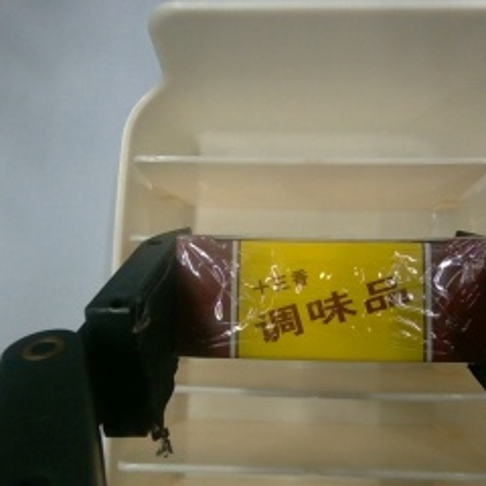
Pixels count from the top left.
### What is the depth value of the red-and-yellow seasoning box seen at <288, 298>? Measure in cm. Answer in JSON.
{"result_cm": 7.3}

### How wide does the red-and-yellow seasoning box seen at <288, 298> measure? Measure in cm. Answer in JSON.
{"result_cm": 1.9}

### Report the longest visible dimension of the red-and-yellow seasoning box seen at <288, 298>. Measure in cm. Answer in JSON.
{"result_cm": 5.2}

